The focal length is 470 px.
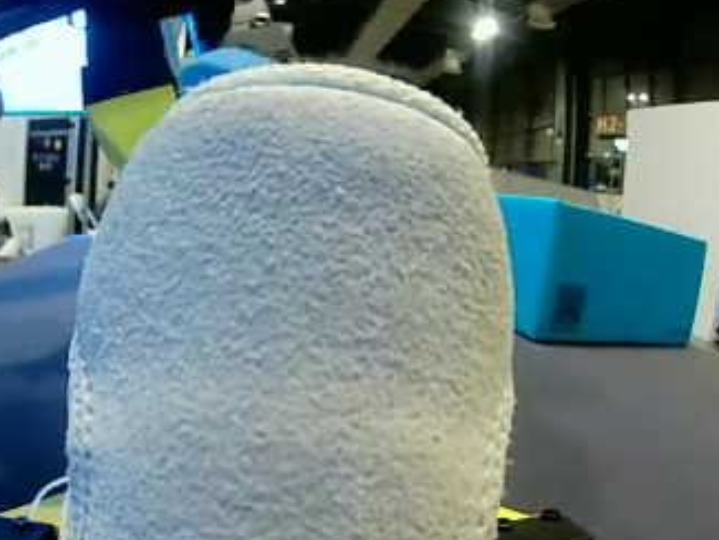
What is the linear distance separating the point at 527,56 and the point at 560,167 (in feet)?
6.207

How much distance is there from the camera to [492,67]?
6.912 meters

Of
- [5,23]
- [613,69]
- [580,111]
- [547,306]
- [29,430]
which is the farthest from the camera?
[580,111]

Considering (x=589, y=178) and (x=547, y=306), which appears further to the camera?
(x=589, y=178)

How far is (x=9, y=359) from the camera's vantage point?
24.1cm

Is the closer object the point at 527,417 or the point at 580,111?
the point at 527,417

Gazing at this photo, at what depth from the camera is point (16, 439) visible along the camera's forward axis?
0.162 meters

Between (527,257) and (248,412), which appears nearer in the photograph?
(248,412)

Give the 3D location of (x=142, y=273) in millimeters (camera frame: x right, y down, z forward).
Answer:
(-28, 0, 57)

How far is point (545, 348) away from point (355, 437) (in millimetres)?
427

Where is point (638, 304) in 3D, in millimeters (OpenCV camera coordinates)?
(330, 30, 475)

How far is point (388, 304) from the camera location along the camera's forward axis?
5.7 cm

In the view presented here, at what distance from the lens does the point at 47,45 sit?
1.422 m

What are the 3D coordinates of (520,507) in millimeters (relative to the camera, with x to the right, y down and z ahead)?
(77, 101, 180)

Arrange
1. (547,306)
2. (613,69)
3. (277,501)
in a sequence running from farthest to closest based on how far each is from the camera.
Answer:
(613,69) > (547,306) > (277,501)

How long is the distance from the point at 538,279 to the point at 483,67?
24.706 ft

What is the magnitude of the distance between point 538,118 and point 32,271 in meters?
7.098

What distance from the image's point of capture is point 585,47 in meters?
5.735

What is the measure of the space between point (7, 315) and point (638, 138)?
6.321 m

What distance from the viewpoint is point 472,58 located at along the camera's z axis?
6800mm

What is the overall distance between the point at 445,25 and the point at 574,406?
7.382 metres

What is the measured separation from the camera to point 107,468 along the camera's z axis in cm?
4.9

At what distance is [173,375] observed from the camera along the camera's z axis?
0.171 ft
